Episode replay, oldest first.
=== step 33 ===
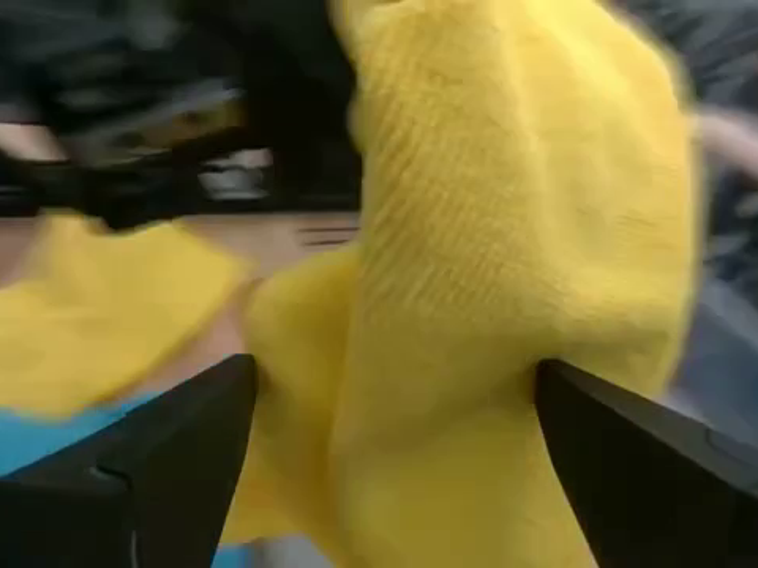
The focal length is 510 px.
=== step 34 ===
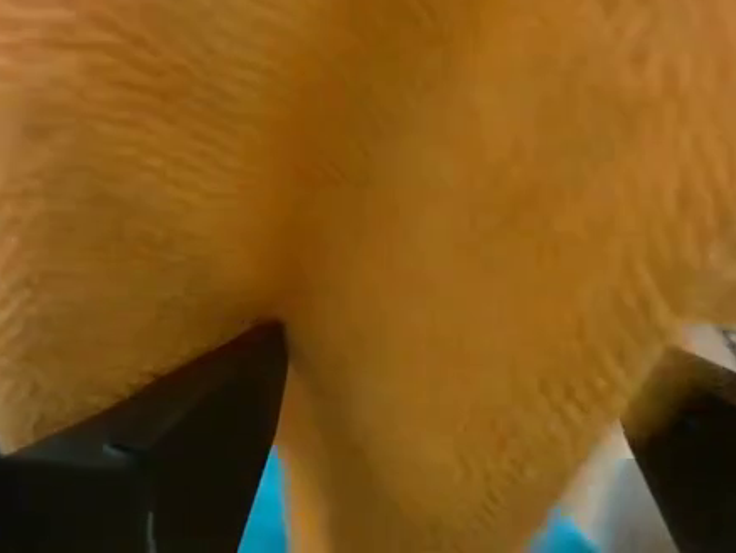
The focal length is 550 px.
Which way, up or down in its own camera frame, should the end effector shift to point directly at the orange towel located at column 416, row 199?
up
